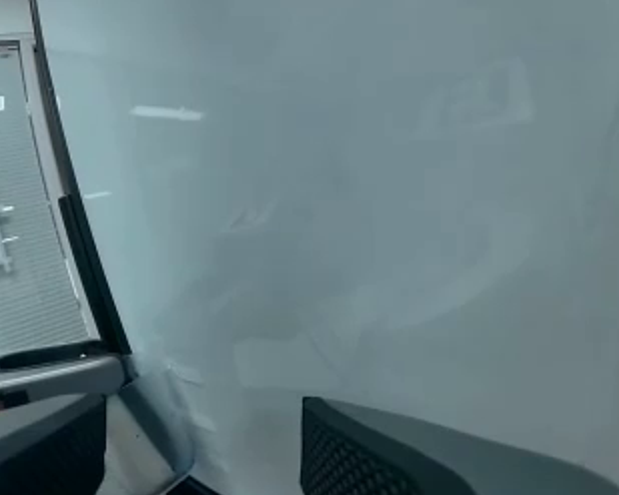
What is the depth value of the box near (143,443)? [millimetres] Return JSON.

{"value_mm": 167}

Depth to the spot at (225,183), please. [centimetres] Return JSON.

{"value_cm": 13.6}

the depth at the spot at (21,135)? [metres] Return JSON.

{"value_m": 0.851}

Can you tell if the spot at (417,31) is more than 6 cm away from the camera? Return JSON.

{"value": true}

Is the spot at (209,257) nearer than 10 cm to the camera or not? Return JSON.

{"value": false}

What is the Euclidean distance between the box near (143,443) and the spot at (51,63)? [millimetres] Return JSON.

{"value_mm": 370}

